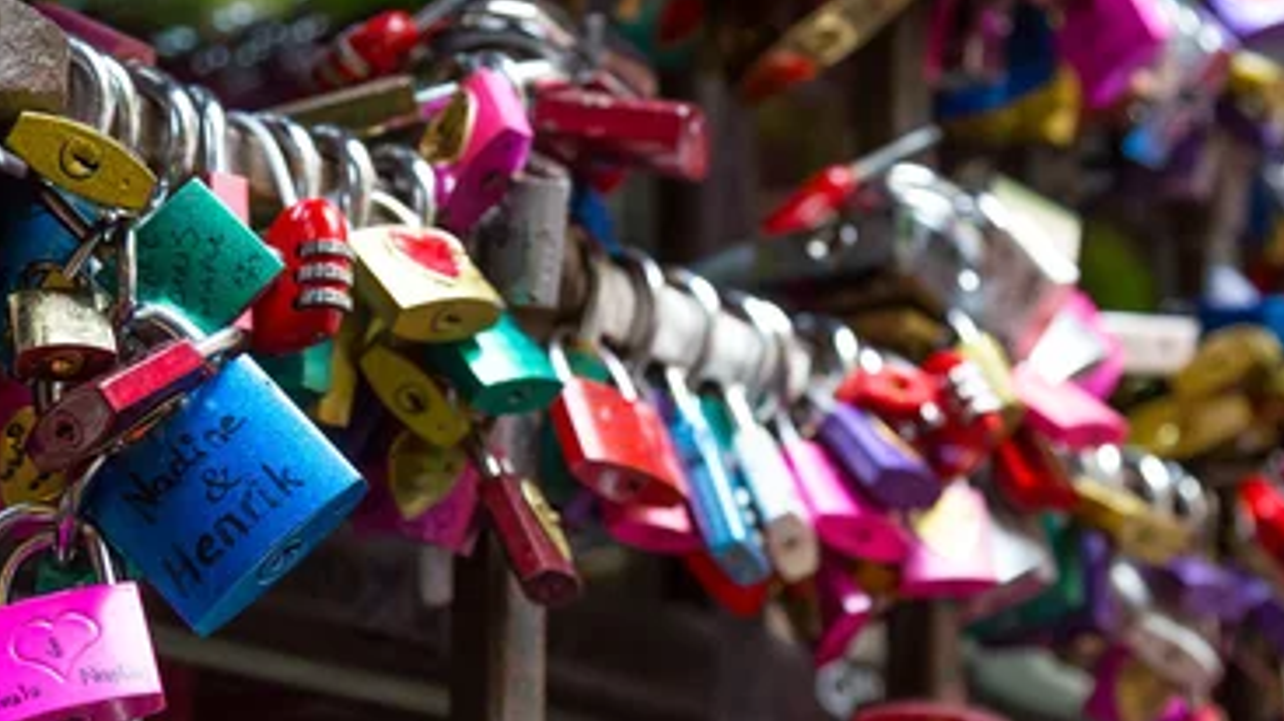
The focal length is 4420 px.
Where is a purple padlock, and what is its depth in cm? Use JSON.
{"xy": [1114, 26], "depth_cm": 122.7}
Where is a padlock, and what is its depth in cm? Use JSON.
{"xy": [225, 495], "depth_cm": 87.0}
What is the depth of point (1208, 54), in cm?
126.9
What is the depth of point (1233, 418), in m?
1.234
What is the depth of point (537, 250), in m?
0.985
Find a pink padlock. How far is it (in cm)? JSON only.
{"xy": [50, 645], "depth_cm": 84.5}
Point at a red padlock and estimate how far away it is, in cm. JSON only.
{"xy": [624, 131], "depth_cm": 100.9}
